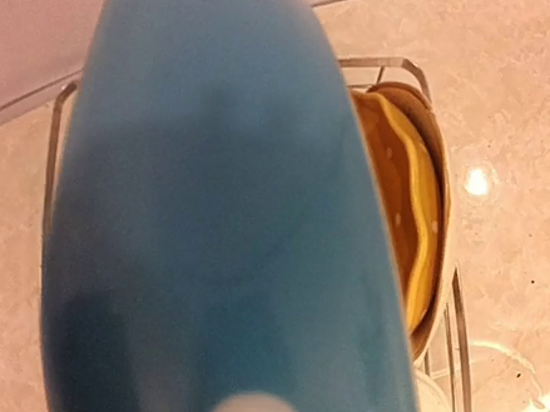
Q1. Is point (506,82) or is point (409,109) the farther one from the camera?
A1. Point (506,82)

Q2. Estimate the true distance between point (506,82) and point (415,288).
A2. 358 millimeters

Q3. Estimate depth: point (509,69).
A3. 455 millimeters

